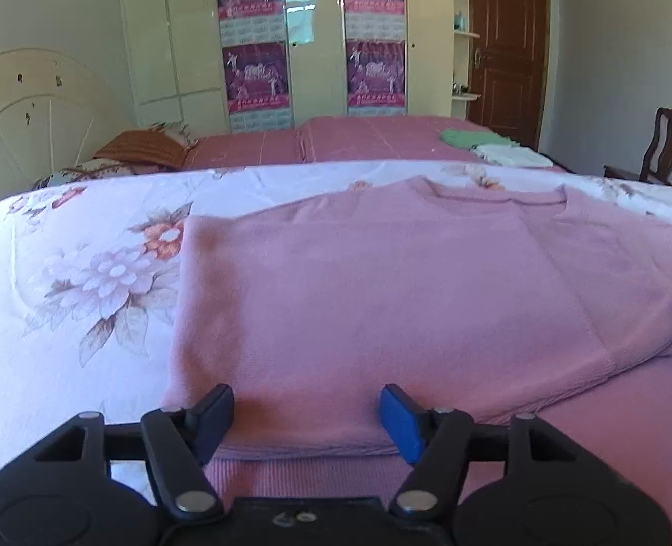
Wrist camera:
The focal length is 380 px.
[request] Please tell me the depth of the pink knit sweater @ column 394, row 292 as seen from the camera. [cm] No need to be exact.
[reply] 20 centimeters.
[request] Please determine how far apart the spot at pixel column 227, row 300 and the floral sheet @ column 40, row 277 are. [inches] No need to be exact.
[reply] 7 inches.
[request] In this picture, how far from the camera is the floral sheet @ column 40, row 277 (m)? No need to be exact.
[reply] 0.22 meters.
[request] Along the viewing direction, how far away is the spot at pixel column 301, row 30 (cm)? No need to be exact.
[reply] 188 centimeters.
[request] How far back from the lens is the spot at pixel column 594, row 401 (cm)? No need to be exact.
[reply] 14 centimeters.
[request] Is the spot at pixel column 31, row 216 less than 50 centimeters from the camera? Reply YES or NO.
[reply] YES.
